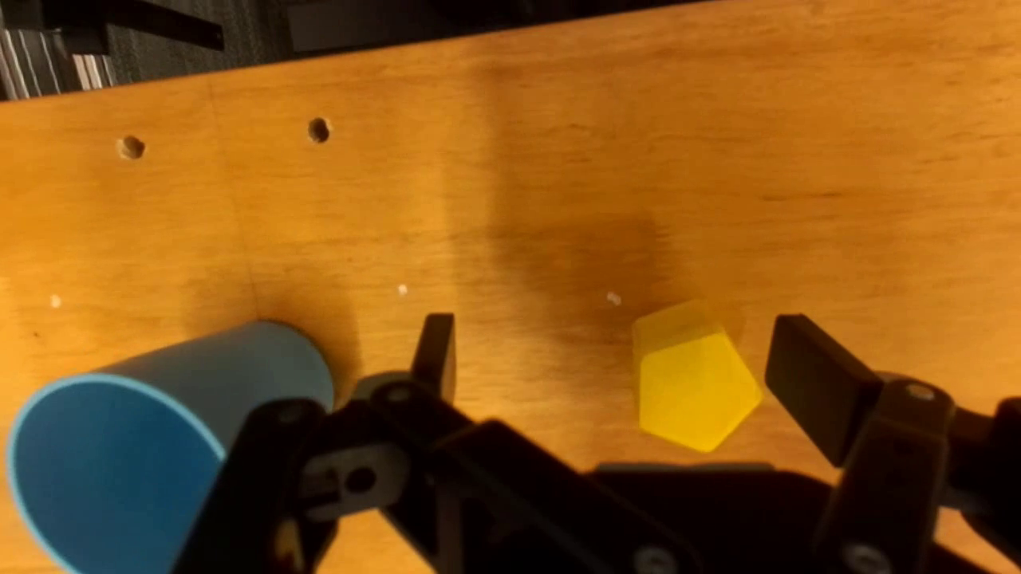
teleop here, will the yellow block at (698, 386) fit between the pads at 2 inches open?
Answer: Yep
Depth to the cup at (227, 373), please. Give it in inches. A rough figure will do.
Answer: 7 inches
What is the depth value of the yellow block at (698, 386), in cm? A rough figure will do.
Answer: 17 centimeters
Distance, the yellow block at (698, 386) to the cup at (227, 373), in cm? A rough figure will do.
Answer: 14 centimeters
